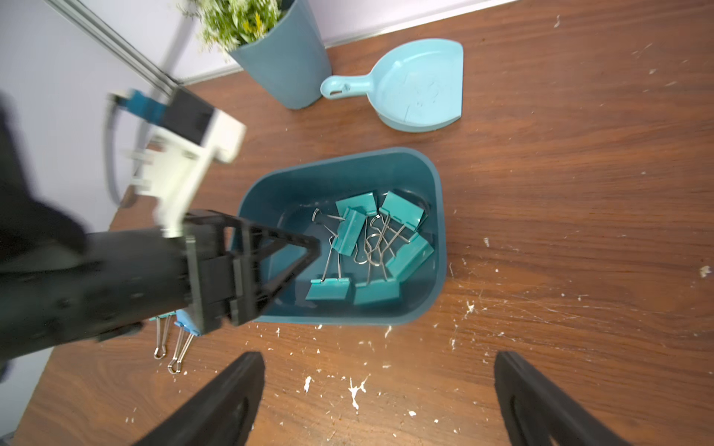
Q1. If the photo is cropped starting at the lower edge, would the teal clip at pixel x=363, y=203 be removed before the light blue dustpan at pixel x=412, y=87?
A1. yes

Q2. Suppose the photo is turned upside down. Does the teal clip end up nearer the bottom than the light blue dustpan?
A2. no

